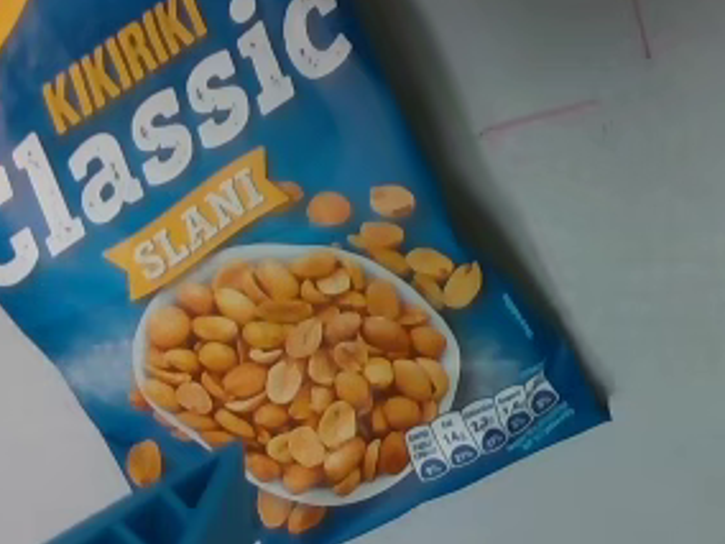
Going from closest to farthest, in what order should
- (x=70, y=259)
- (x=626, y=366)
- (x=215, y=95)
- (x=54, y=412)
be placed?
(x=215, y=95), (x=70, y=259), (x=626, y=366), (x=54, y=412)

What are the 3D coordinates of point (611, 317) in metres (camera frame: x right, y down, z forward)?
(0.071, 0.013, 0.435)

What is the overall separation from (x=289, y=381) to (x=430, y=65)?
0.093 m

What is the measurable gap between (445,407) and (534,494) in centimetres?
5.2

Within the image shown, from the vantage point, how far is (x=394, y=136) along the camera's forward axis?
38.4 centimetres

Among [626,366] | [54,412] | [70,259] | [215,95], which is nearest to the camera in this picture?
[215,95]

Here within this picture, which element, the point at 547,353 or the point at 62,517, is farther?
the point at 62,517

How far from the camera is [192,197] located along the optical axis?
15.68 inches

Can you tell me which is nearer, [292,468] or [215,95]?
[215,95]

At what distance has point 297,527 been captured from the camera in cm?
44.2

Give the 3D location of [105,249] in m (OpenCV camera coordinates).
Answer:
(-0.065, -0.006, 0.409)

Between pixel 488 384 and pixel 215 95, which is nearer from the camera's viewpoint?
pixel 215 95

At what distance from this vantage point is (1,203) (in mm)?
409

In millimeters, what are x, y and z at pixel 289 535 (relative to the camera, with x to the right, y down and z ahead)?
(-21, 75, 443)

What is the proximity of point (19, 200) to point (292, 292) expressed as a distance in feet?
0.236

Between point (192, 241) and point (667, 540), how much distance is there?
0.169m

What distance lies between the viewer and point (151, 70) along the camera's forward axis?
0.388 m

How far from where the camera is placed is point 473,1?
1.353ft

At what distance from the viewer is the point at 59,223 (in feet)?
1.341

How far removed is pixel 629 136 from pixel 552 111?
2.2 cm

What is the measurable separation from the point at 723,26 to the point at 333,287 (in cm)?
12.5

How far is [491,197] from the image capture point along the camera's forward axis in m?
0.427

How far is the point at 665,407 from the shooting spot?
1.451 feet
